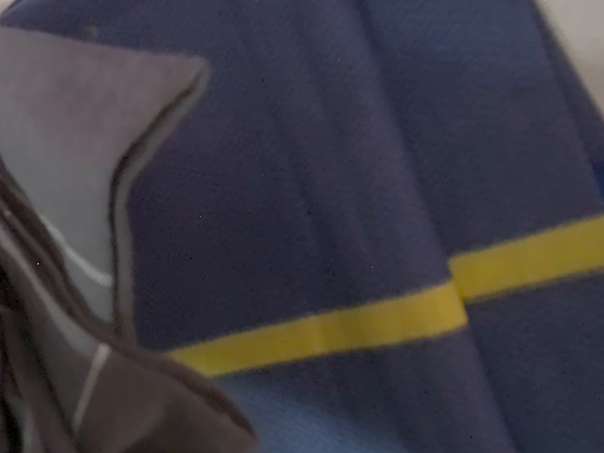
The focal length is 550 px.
Query: What's the depth of the point at <352, 343> in this frame? Answer in m.
Result: 0.14 meters.
Query: How far off is the point at <352, 343> from the point at <228, 363>? Answer in m.
Result: 0.03 meters.
Query: How far is the point at <349, 251> from me, looking through this camera? Answer in m.
Result: 0.14 meters.
Query: The point at <535, 112> is how far from the camera? Answer in m.
Result: 0.13 meters.
Query: Depth reading at the point at <556, 380>? Answer in m.
Result: 0.14 meters.
Query: Estimate the distance between the camera and the point at <228, 363>. Answer in m.
Result: 0.15 meters.
Query: depth of the point at <566, 234>
Answer in m.
Result: 0.13 meters.
